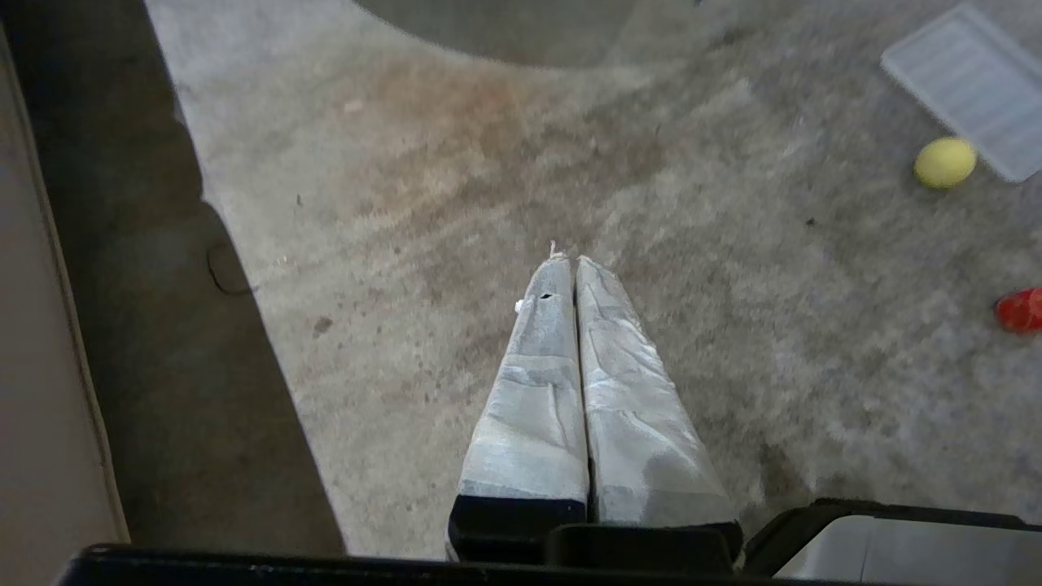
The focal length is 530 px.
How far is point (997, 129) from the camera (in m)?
0.760
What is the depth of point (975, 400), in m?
0.648
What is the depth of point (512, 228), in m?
0.725
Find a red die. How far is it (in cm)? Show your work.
Pixel: (1021, 309)
Edges: (1018, 291), (1018, 333)
Size in pixels = 333 − 291 = 42 px
Real size ≈ 5.2 cm
Distance from the camera = focal length × real size ÷ size in pixels = 530 × 5.2 ÷ 42 = 65.6 cm
